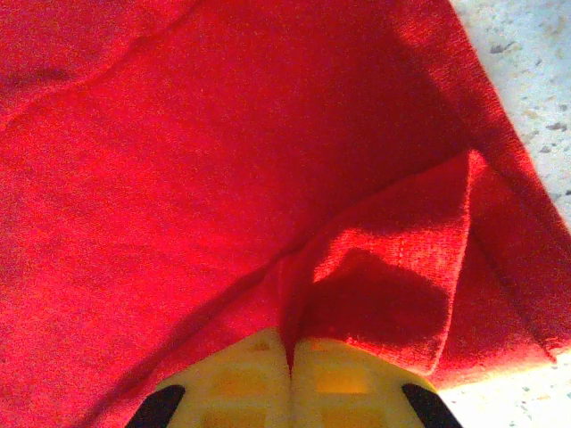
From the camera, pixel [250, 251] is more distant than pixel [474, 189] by 28 millimetres.
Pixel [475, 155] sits 82 millimetres from the camera.
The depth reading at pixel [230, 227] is 112 millimetres.
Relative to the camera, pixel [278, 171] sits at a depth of 100 millimetres.
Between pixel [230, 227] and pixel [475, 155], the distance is 72 millimetres.
